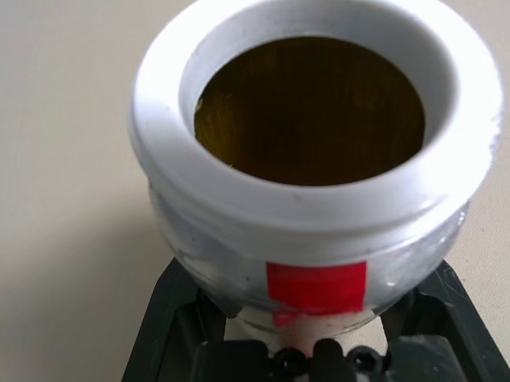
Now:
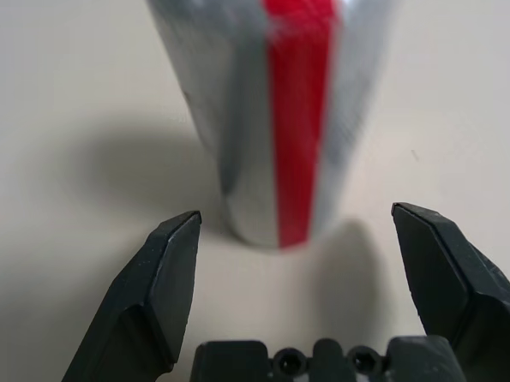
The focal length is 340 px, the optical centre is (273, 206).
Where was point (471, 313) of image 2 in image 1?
on the gripper
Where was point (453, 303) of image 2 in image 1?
on the gripper
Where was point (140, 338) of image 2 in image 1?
on the gripper
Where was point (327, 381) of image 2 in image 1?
on the gripper
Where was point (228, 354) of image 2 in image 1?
on the gripper
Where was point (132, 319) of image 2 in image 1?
on the gripper
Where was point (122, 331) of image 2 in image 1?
on the gripper
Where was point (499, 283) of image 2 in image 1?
on the gripper
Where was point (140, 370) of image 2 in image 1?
on the gripper
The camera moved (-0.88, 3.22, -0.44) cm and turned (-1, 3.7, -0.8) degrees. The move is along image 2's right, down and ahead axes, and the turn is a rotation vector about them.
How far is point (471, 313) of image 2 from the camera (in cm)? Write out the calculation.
Same point in image 1: it moves with the camera, so can't triangulate
Depth: about 7.4 cm
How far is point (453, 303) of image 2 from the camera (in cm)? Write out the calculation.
Same point in image 1: it moves with the camera, so can't triangulate
Depth: about 7.9 cm
